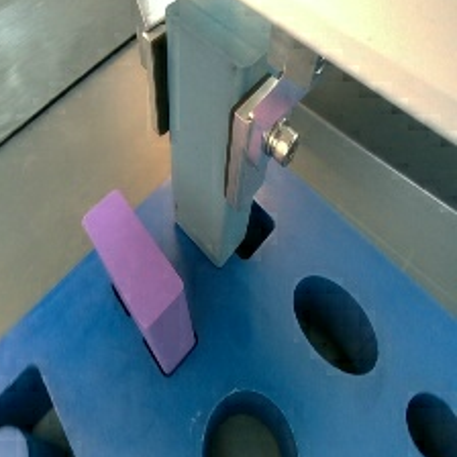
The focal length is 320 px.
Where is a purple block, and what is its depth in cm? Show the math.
Location: (141, 278)
Edge pixels: (118, 295), (171, 265)
Span in the image = sqrt((171 - 118)^2 + (295 - 265)^2) = 61 px
Physical span ≈ 2.4 cm
Depth = focal length * physical span / span in the image = 320 * 2.4 / 61 = 12.6 cm
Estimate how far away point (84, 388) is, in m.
0.165
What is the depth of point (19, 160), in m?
0.316
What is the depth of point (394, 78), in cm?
6.1
